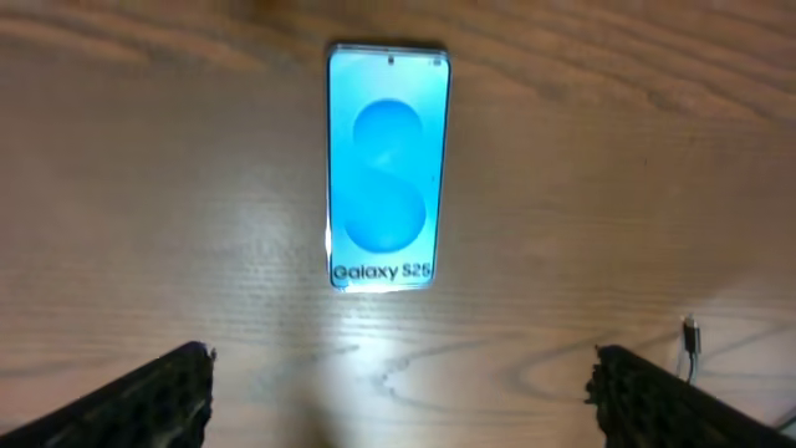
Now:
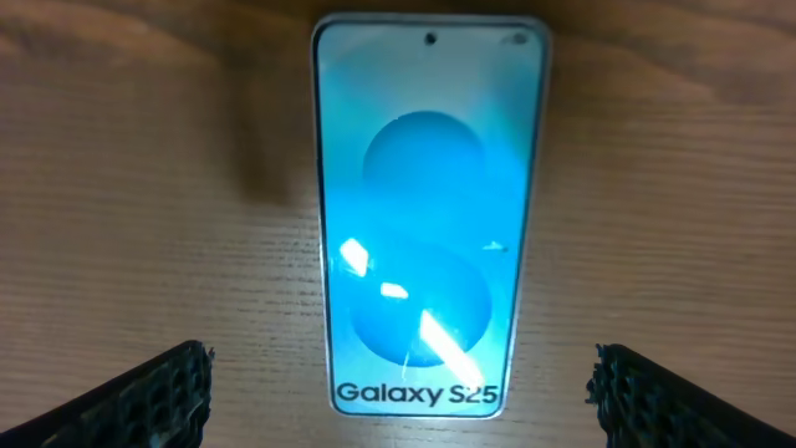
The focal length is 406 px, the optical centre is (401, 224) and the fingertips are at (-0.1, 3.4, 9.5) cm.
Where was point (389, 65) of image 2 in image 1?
[369, 73]
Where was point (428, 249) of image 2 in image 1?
[388, 179]
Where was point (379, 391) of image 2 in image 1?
[360, 270]
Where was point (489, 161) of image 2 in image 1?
[422, 127]
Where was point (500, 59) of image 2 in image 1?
[427, 72]
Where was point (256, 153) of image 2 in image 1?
[289, 124]
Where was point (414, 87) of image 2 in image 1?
[382, 86]
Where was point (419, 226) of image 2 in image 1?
[383, 165]
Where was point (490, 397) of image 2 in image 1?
[426, 272]
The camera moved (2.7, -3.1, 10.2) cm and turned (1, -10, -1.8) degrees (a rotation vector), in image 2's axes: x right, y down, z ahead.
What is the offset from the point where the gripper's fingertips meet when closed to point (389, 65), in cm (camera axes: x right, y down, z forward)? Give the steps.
Same point in image 1: (369, 73)
Lens distortion: small
Without the rotation = (369, 73) rotated by (-1, 10, 1.8) degrees = (445, 81)
Disparity in x = 445 - 389 = 56 px
Pixels from centre = 445 - 401 = 44 px
Depth = (focal length * move right - pixels from centre * move ahead) / disparity = (406 * 2.7 - 44 * 10.2) / 56 = (1096.2 - 448.8) / 56 = 647.4 / 56 = 11.6 cm
Right of the camera = (x - centre x) * depth / focal length = (389 - 401) * 11.6 / 406 = -0.3 cm
Down from the camera = (y - centre y) * depth / focal length = (65 - 224) * 11.6 / 406 = -4.5 cm
From the fingertips = (right, down, depth) - fingertips = (-0.3, -4.5, 11.6) - (-0.1, 3.4, 9.5) = (-0.2, -7.9, 2.1) cm
Would closing now pinch that exact spot? no
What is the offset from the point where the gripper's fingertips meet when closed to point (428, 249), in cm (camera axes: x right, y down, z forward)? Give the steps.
Same point in image 1: (388, 179)
Lens distortion: small
Without the rotation = (388, 179) rotated by (-1, 10, 1.8) degrees = (461, 186)
Disparity in y = 186 - 249 = -63 px
Pixels from centre = 186 - 224 = -38 px
Depth = (focal length * move down - pixels from centre * move ahead) / disparity = (406 * (-3.1) - (-38) * 10.2) / (-63) = (-1258.6 - (-387.6)) / (-63) = -871 / (-63) = 13.8 cm
Right of the camera = (x - centre x) * depth / focal length = (428 - 401) * 13.8 / 406 = 0.9 cm
Down from the camera = (y - centre y) * depth / focal length = (249 - 224) * 13.8 / 406 = 0.8 cm
From the fingertips = (right, down, depth) - fingertips = (0.9, 0.8, 13.8) - (-0.1, 3.4, 9.5) = (1.0, -2.6, 4.3) cm
Would closing now pinch that exact spot? no
